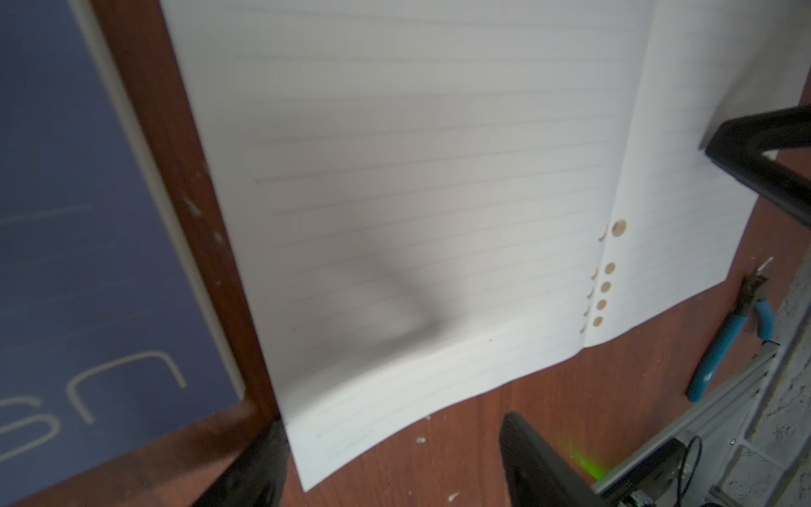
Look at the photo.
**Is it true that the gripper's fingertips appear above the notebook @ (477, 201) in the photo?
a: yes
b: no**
b

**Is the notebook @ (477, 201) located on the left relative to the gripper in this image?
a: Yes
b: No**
b

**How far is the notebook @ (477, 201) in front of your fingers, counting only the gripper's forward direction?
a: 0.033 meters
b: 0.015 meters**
a

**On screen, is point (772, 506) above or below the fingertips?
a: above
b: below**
b

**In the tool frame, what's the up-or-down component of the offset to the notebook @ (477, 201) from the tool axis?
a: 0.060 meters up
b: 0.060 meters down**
a

